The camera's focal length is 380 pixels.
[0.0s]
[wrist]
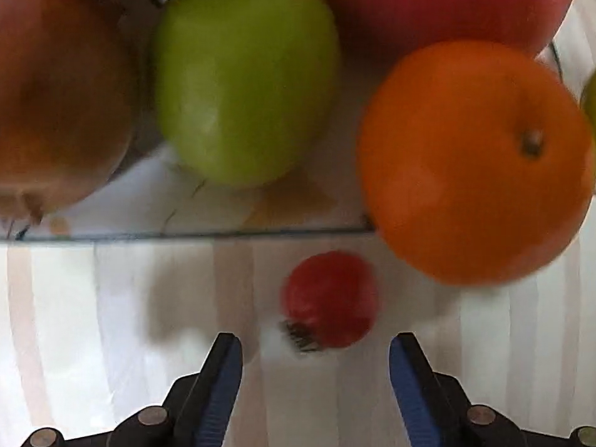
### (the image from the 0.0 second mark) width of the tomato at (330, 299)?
0.032 metres

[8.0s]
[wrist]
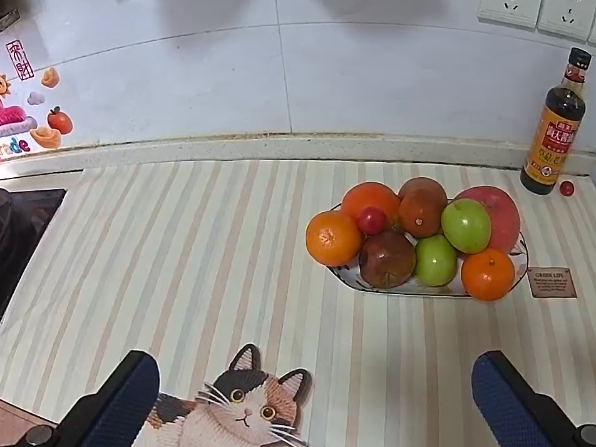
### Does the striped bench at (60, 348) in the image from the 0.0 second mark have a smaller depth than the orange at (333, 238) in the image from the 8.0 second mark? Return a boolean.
true

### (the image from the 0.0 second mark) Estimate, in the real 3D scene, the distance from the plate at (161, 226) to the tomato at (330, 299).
0.062 metres

